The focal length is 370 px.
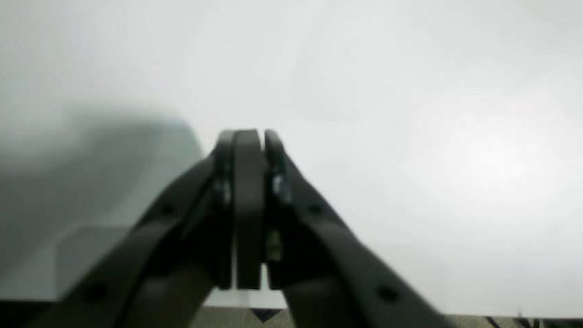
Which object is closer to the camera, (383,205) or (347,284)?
(347,284)

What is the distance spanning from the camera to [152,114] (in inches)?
5.76

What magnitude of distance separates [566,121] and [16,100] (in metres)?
0.22

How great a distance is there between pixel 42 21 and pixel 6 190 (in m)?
0.07

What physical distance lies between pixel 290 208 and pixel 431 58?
0.307 ft

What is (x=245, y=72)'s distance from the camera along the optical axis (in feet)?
0.48

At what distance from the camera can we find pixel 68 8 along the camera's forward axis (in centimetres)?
14.1

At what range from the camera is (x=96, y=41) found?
0.14 meters

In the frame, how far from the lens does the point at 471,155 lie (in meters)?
0.15

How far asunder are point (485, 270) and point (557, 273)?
0.085 feet

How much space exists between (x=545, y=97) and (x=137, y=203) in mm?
163

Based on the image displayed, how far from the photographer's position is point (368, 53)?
14.6cm

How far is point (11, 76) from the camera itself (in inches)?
5.66

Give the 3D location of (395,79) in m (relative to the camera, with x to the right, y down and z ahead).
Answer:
(0.039, -0.032, 0.147)

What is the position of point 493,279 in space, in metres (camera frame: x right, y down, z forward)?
(0.076, 0.044, 0.154)

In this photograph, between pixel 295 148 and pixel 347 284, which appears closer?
pixel 347 284

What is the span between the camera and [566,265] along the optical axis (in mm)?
154

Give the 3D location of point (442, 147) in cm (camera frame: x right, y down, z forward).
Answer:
(5.7, -0.6, 15.0)

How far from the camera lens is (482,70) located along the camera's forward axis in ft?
0.49

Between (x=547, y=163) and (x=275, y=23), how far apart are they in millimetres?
115
